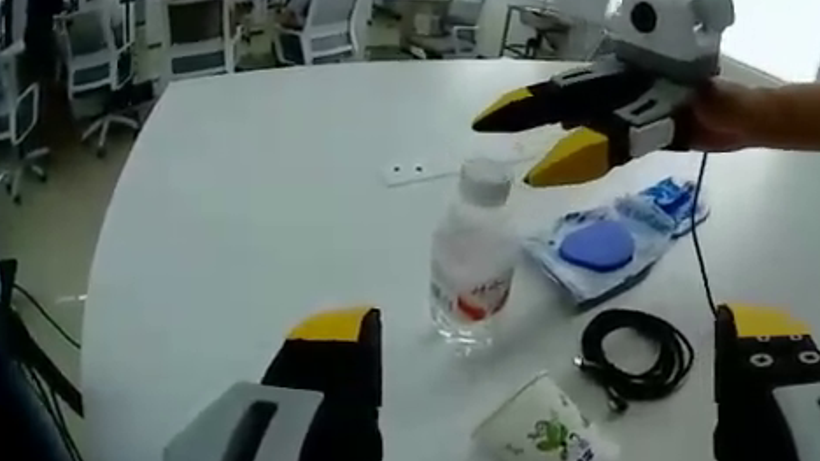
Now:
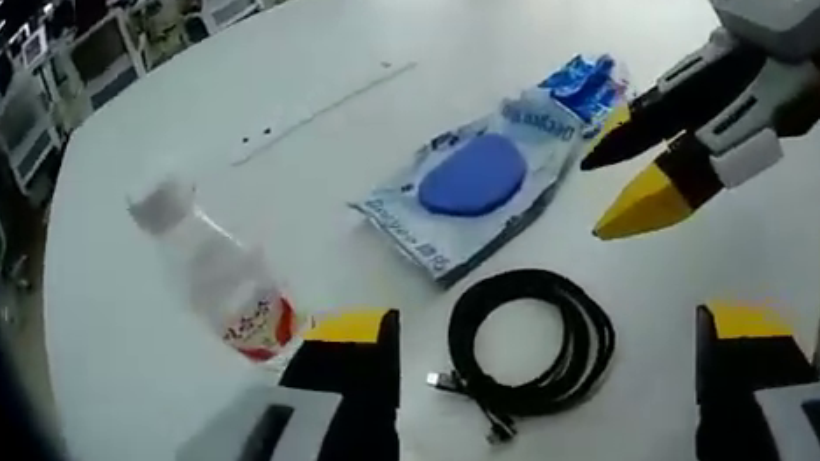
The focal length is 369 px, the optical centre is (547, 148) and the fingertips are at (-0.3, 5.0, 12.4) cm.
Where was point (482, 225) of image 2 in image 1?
[605, 277]
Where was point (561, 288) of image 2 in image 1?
[660, 325]
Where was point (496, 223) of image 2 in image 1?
[615, 278]
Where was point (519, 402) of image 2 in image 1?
[629, 388]
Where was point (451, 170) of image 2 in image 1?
[582, 238]
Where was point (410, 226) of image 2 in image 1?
[556, 268]
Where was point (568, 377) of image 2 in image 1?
[663, 375]
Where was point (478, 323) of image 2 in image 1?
[605, 334]
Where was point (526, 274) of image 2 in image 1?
[636, 313]
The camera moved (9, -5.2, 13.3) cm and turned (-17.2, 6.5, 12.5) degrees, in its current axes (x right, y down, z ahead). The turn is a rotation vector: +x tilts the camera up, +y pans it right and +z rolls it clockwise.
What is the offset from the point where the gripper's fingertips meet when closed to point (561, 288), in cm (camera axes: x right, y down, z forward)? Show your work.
Same point in image 1: (660, 325)
Lens distortion: too large to triangulate
Estimated depth: about 24.9 cm
Right of the camera: about 1.0 cm
Down from the camera: about 10.0 cm
Offset = (right, down, depth) - fingertips = (1.0, 10.0, 24.9) - (-0.3, 5.0, 12.4) = (1.3, 5.0, 12.5) cm
Between the fingers? no
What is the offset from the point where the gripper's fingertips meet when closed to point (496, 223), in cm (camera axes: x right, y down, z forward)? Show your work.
Same point in image 1: (615, 278)
Lens distortion: too large to triangulate
Estimated depth: about 29.1 cm
Right of the camera: about -4.1 cm
Down from the camera: about 6.1 cm
Offset = (right, down, depth) - fingertips = (-4.1, 6.1, 29.1) - (-0.3, 5.0, 12.4) = (-3.8, 1.1, 16.7) cm
Between the fingers? no
